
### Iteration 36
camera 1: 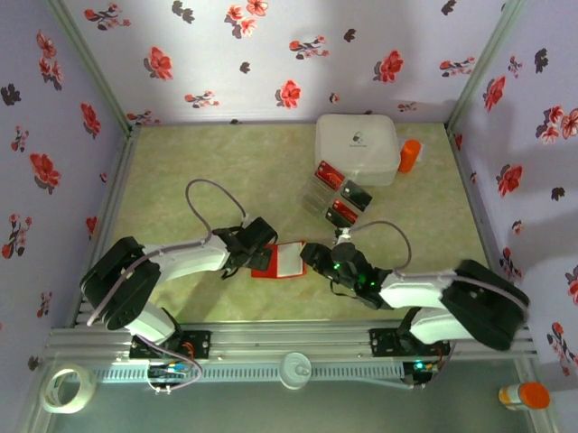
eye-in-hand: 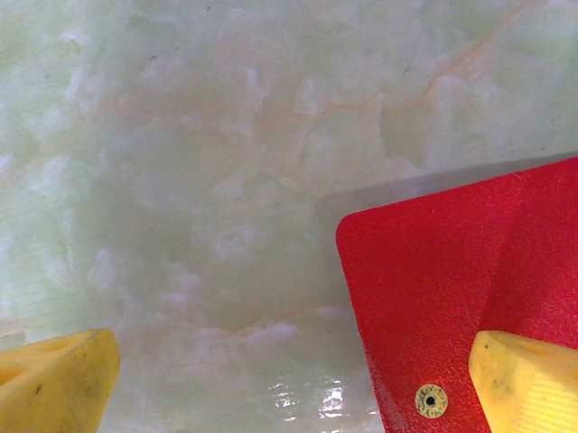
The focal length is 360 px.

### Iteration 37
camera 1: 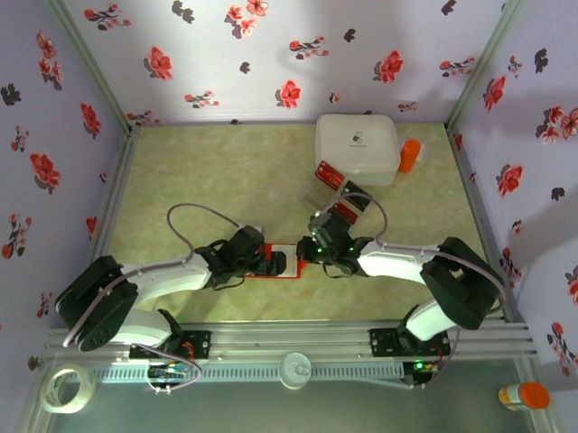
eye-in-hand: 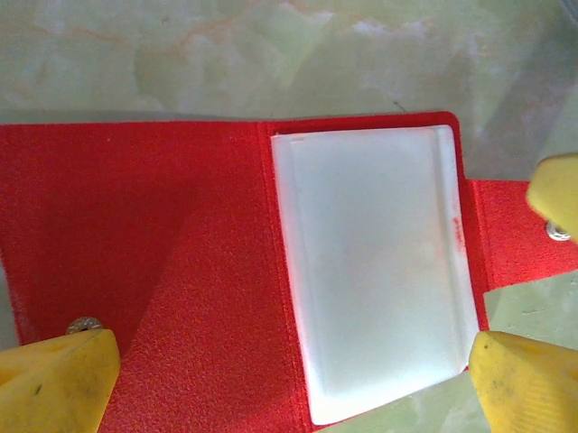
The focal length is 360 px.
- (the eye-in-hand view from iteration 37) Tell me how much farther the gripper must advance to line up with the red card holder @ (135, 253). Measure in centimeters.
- 1.6 cm
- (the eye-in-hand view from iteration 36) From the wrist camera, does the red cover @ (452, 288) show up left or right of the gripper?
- Right
